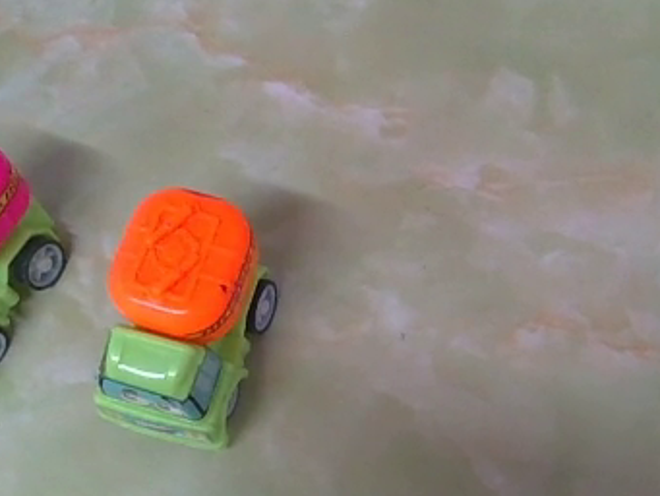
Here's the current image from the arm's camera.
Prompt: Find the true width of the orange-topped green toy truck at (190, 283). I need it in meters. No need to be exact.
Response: 0.03 meters

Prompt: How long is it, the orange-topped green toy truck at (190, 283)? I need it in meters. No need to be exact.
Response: 0.05 meters

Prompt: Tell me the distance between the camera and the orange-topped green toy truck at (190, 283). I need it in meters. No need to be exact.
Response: 0.15 meters

